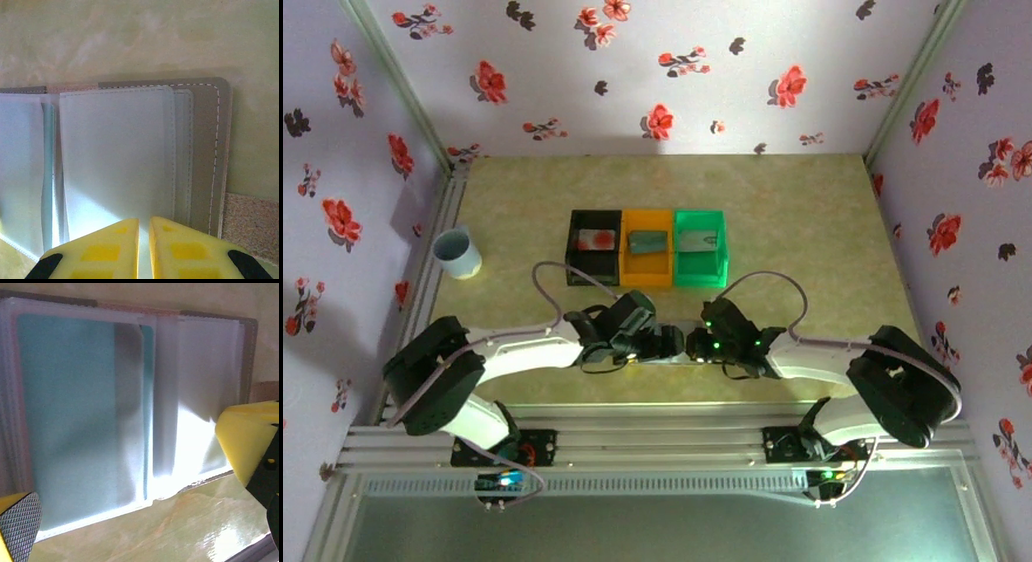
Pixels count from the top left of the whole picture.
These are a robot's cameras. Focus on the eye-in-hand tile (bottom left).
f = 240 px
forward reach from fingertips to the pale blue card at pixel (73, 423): 1.3 centimeters
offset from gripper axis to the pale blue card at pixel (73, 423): left: 3.3 centimeters, up: 2.3 centimeters
